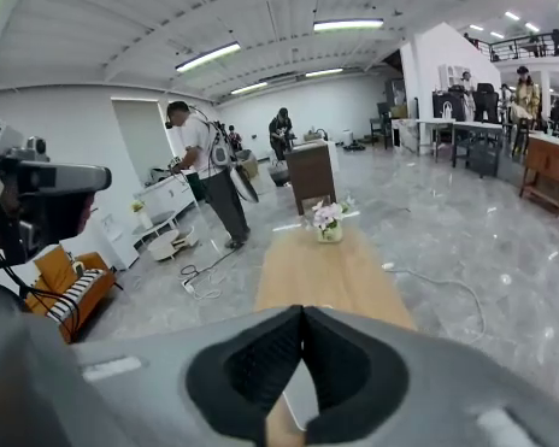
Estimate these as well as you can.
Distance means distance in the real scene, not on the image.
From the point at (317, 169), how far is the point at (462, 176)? 2.35 metres
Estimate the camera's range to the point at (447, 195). 1.65 metres
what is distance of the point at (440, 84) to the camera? 2.74 metres
